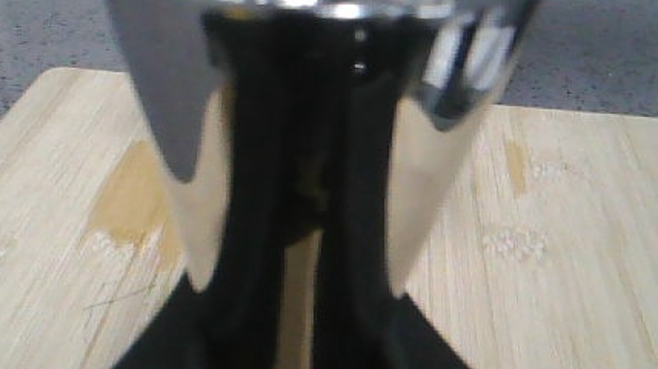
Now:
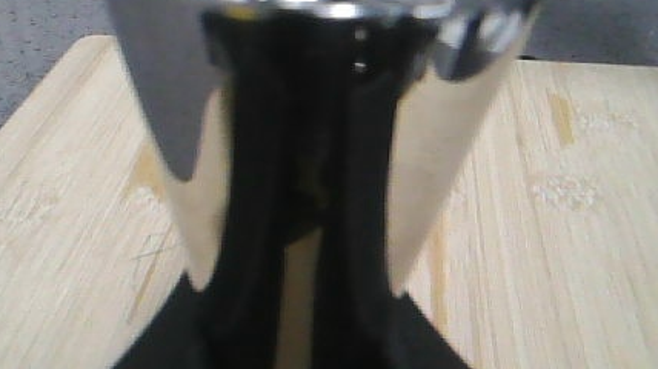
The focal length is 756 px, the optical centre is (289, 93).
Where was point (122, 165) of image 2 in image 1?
[81, 207]
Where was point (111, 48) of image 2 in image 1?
[78, 80]
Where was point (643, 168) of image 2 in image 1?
[591, 220]
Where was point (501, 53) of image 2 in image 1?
moved
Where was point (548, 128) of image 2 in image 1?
[502, 176]
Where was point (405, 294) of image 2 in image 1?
on the gripper
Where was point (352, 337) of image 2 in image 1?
on the gripper
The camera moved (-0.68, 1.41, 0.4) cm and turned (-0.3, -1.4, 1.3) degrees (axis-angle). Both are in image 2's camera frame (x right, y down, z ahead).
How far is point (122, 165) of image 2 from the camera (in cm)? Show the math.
Match in image 1: (81, 207)
Lens distortion: small
With the camera's turn undone = (81, 207) rotated by (0.3, 1.4, -1.3) degrees = (103, 207)
Disparity in y = 207 − 165 = 42 px
Pixels from centre = 207 − 93 = 114 px
Depth = (focal length × move down − pixels from centre × move ahead) / disparity = (756 × 1.41 − 114 × 0.4) / 42 = (1065.96 − 45.6) / 42 = 1020.36 / 42 = 24.3 cm
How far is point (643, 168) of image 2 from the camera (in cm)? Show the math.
Match in image 1: (591, 220)
Lens distortion: small
With the camera's turn undone = (591, 220) rotated by (0.3, 1.4, -1.3) degrees = (615, 210)
Disparity in y = 210 − 168 = 42 px
Pixels from centre = 210 − 93 = 117 px
Depth = (focal length × move down − pixels from centre × move ahead) / disparity = (756 × 1.41 − 117 × 0.4) / 42 = (1065.96 − 46.8) / 42 = 1019.16 / 42 = 24.3 cm
